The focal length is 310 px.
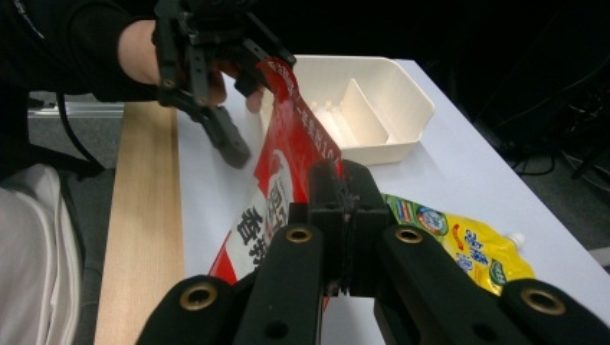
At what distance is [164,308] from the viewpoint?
0.05m

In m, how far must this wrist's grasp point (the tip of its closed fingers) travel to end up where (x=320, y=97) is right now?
0.39

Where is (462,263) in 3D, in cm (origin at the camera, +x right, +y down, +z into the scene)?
(17.0, 9.7, 33.1)

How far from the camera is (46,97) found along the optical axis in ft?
4.10

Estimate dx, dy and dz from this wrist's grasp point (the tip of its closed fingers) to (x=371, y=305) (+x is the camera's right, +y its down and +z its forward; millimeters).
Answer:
(58, 123, 195)

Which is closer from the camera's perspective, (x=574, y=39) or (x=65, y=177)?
(x=65, y=177)

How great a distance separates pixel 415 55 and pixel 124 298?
5.324 feet

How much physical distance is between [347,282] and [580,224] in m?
1.77

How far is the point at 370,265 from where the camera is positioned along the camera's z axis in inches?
3.13

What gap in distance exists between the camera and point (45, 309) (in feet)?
0.87

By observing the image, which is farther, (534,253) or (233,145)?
(534,253)

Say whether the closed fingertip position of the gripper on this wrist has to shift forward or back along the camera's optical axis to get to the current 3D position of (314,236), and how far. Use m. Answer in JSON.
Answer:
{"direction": "back", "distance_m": 0.040}

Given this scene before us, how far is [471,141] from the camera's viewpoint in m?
0.53

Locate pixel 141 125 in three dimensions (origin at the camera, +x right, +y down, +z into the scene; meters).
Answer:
(-0.223, -0.065, 0.427)

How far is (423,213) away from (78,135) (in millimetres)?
1274

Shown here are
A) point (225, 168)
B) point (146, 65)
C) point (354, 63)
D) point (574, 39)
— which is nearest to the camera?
point (146, 65)

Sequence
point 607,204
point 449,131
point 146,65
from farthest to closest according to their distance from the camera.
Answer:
point 607,204 → point 449,131 → point 146,65

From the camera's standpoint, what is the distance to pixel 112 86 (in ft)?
1.07

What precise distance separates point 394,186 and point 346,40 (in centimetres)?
110.1

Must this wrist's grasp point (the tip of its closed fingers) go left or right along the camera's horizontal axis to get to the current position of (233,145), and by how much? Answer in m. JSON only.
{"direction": "left", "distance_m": 0.053}

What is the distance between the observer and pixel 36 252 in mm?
283

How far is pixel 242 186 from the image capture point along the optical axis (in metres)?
0.38

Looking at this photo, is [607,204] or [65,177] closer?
[65,177]

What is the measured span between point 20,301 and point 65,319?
0.129 ft

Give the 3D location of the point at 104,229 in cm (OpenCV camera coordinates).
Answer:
(-21.6, 6.1, 33.6)

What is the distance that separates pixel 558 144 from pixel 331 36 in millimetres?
1301

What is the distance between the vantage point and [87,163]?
1.455 feet
